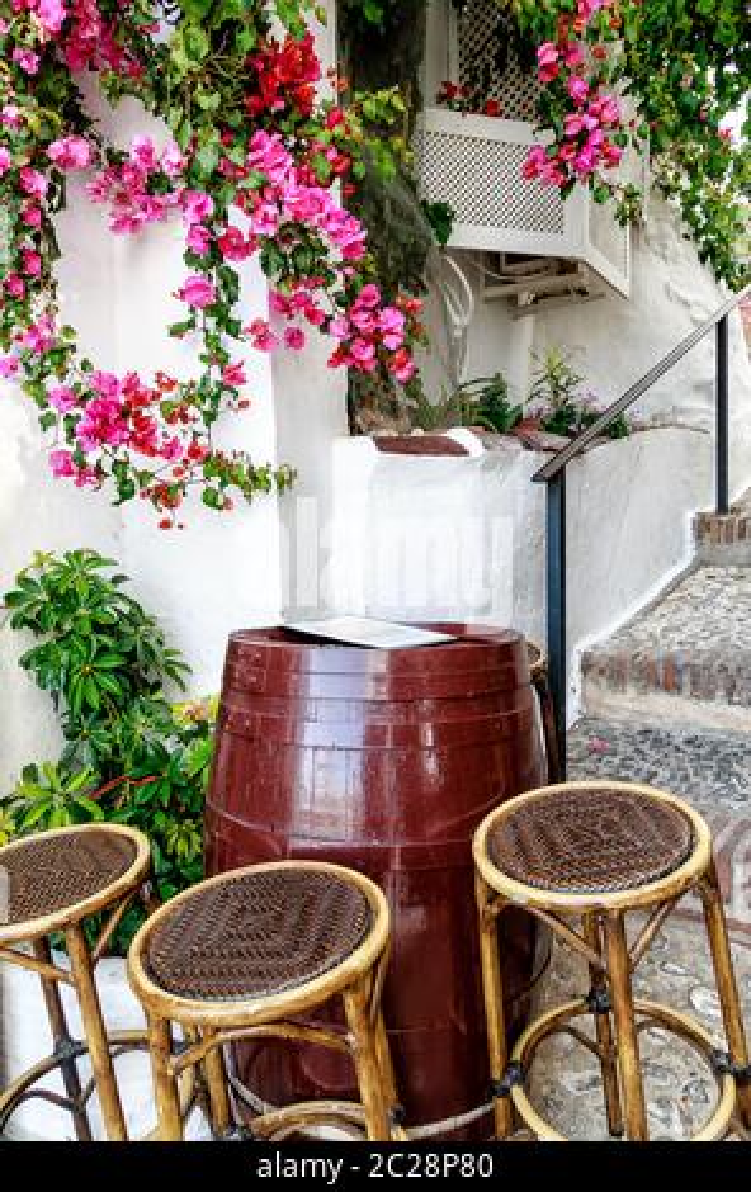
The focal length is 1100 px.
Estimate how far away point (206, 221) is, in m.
2.551
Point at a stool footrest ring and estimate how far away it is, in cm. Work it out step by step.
Pixel: (653, 1020)
Endpoints: (513, 1053), (747, 1071)
Size in pixels = √((747 − 513)² + (1071 − 1053)²) = 235 px
Actual size ≈ 43.1 cm
Depth = focal length × actual size ÷ size in pixels = 1100 × 43.1 ÷ 235 = 201.7 cm
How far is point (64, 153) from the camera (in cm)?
246.8
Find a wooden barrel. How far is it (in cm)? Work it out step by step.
Pixel: (384, 822)
Endpoints: (353, 650), (430, 1122)
Size in pixels = √((430 − 353)² + (1122 − 650)²) = 478 px
Actual size ≈ 83.0 cm
Depth = focal length × actual size ÷ size in pixels = 1100 × 83.0 ÷ 478 = 191.0 cm
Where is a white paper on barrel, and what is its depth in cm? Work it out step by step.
Pixel: (369, 632)
Endpoints: (285, 625), (455, 640)
Size in pixels = √((455 − 285)² + (640 − 625)²) = 171 px
Actual size ≈ 32.8 cm
Depth = focal length × actual size ÷ size in pixels = 1100 × 32.8 ÷ 171 = 211.0 cm
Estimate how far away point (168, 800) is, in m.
2.523
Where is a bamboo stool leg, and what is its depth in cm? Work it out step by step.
Pixel: (493, 1008)
Endpoints: (478, 876), (503, 1137)
Size in pixels = √((503 − 478)² + (1137 − 876)²) = 262 px
Actual size ≈ 44.8 cm
Depth = focal length × actual size ÷ size in pixels = 1100 × 44.8 ÷ 262 = 188.1 cm
